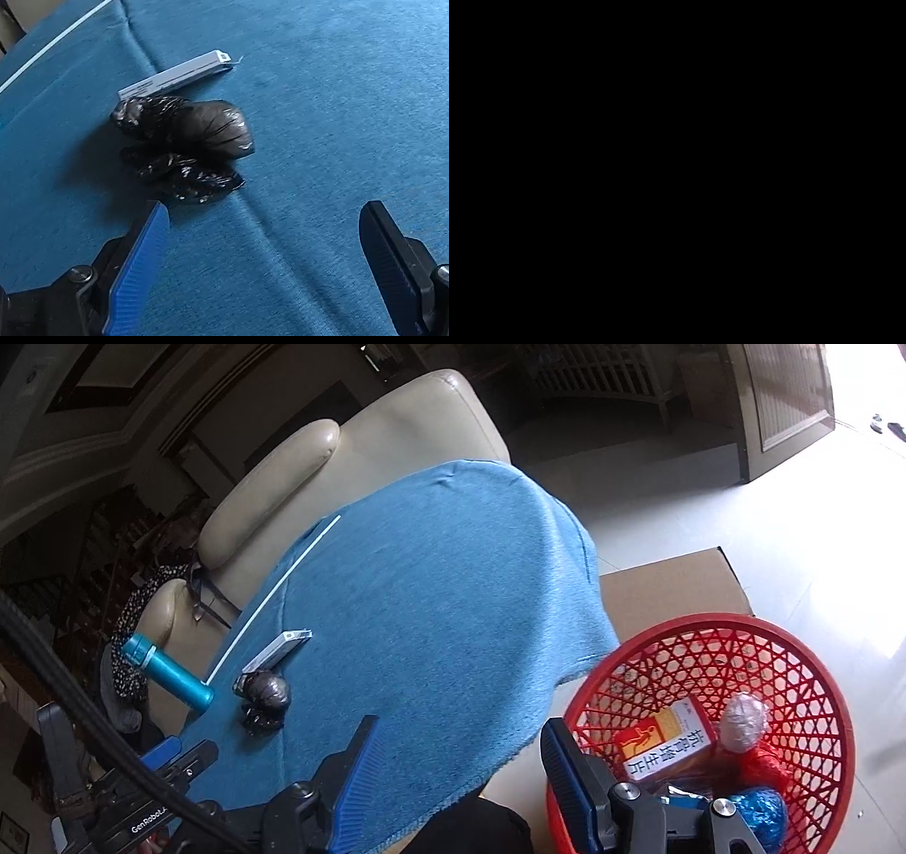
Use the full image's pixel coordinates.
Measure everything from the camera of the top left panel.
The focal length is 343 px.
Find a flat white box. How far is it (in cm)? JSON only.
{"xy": [179, 78], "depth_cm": 30.5}
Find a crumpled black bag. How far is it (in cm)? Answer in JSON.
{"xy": [187, 140], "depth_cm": 24.9}
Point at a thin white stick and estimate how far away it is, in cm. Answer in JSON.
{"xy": [87, 15], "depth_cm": 54.0}
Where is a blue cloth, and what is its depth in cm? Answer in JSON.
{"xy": [374, 81], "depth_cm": 30.4}
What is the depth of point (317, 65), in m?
0.332
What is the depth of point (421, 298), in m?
0.067
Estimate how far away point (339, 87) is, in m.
0.307
